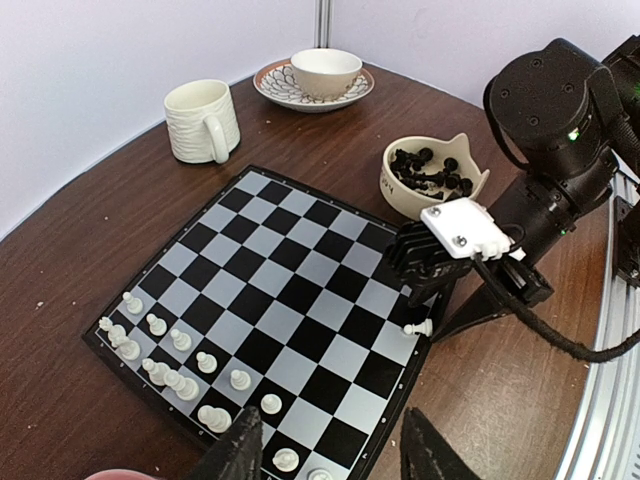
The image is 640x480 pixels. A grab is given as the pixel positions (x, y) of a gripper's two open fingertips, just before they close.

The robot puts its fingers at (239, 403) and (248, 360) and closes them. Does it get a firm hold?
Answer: Yes

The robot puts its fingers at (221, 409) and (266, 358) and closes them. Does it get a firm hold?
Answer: No

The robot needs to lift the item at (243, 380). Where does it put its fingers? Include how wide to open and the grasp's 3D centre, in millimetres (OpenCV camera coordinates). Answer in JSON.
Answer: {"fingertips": [[230, 398], [252, 363]], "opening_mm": 34, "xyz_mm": [-69, 103, 245]}

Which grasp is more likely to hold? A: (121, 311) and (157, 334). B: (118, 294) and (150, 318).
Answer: B

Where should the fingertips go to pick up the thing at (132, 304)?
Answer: [[129, 288], [139, 322]]

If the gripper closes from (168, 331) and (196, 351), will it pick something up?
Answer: Yes

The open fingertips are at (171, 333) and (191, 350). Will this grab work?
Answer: Yes

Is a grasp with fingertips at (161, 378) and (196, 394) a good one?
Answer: No

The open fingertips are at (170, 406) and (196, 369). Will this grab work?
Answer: Yes

